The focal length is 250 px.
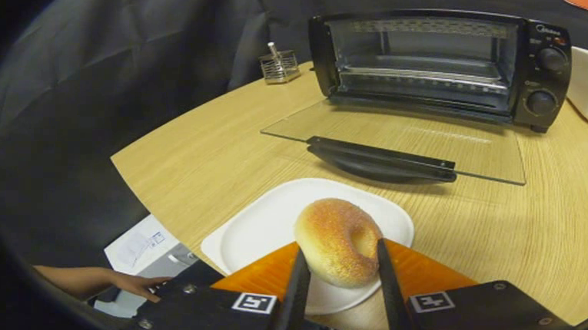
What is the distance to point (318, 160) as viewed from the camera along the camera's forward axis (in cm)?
31.3

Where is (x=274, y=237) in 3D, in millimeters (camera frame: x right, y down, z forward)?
(-19, 72, 209)

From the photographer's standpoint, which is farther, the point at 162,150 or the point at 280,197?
the point at 162,150

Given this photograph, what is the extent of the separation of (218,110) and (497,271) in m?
0.655

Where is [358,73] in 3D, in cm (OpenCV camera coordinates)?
(10.8, -18.5, 39.5)

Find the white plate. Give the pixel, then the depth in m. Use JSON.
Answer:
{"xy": [266, 228], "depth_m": 0.220}

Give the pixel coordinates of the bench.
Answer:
(583, 208)

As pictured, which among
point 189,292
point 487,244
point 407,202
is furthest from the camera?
point 407,202

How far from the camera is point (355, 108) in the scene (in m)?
0.428

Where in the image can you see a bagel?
[338,241]

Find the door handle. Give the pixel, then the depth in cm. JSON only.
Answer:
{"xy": [380, 159], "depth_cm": 21.9}

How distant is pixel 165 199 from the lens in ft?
1.020

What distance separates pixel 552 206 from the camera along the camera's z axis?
137 millimetres

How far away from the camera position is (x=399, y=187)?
235 millimetres

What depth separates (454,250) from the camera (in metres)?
0.154

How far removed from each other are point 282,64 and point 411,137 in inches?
22.38

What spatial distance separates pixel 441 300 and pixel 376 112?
0.380m

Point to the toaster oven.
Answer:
[443, 66]

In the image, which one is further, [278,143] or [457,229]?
[278,143]

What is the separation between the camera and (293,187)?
0.256m

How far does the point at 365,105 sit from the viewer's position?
41.6 cm

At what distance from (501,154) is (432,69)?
18.8cm
